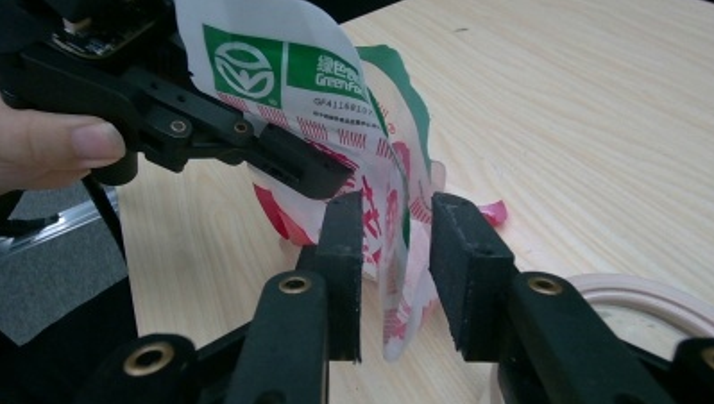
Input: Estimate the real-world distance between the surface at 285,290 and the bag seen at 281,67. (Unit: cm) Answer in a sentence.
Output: It's about 8.8 centimetres.
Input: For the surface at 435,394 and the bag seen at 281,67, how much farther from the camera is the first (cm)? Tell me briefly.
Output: About 6.7 centimetres.
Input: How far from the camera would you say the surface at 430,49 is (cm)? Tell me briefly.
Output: 40.8 centimetres or so.
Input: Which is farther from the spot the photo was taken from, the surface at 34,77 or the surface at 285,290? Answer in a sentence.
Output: It would be the surface at 34,77.
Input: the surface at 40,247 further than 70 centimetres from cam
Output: yes
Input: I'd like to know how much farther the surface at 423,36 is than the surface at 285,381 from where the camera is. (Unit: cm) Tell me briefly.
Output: 37.6 centimetres, approximately.
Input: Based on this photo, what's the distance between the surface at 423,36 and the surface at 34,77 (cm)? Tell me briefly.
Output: About 37.2 centimetres, straight-line.
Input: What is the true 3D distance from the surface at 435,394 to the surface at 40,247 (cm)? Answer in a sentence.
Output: They're about 141.1 centimetres apart.
